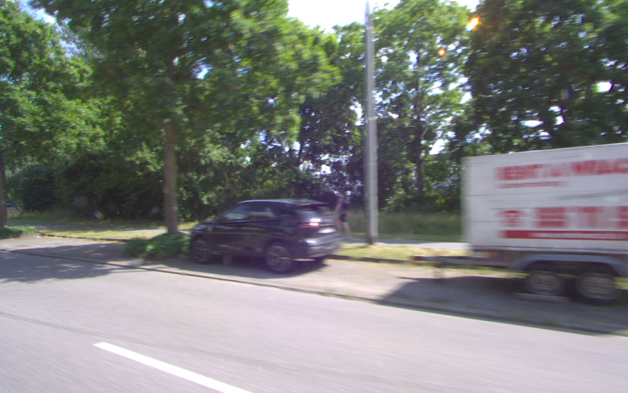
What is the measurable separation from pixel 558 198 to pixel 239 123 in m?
11.4

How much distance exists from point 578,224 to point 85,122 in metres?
21.8

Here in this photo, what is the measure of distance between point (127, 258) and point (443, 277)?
9117mm

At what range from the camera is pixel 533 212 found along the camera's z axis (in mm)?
5968

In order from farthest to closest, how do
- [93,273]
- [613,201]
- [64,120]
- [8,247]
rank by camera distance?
1. [64,120]
2. [8,247]
3. [93,273]
4. [613,201]

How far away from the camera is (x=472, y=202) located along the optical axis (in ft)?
21.3

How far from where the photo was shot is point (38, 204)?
42744 mm

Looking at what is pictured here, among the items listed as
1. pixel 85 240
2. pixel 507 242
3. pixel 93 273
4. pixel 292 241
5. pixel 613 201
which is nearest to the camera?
pixel 613 201

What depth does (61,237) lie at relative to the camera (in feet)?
59.7

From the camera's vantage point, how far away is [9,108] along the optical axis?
67.8ft

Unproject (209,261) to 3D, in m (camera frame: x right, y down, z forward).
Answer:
(-2.73, 1.66, 9.92)

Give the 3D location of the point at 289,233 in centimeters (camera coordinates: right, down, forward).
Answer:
(-54, 79, 833)

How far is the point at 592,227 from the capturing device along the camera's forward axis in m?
5.53

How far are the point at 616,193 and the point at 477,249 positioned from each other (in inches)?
83.4

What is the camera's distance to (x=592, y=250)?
5533 millimetres

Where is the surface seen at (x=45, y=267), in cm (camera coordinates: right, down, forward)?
(-720, 183, 1028)

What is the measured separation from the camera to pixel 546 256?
577 cm

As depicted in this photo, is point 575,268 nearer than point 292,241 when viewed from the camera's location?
Yes

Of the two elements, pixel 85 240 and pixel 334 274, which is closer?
pixel 334 274

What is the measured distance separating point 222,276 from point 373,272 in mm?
3388

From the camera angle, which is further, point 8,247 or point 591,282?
point 8,247

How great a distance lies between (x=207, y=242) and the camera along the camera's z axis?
987 cm

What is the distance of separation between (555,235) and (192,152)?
852 inches
